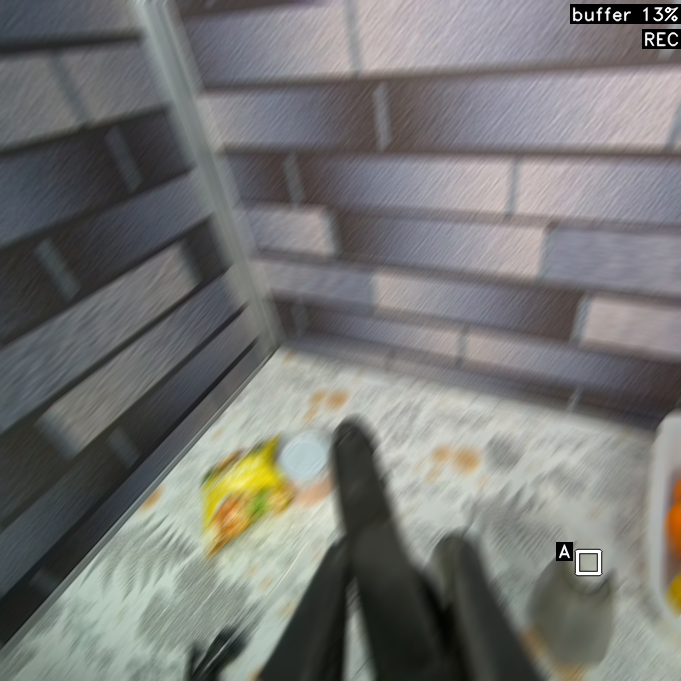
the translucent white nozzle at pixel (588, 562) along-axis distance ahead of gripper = 0.149 m
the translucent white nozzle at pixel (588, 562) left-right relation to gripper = right
